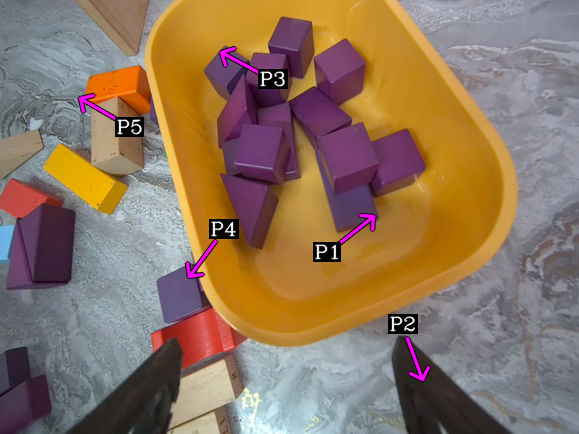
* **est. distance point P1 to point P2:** 0.103 meters
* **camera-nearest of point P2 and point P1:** point P2
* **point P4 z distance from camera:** 0.169 meters
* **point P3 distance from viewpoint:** 0.206 meters
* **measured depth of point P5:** 0.272 meters
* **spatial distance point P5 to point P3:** 0.195 meters
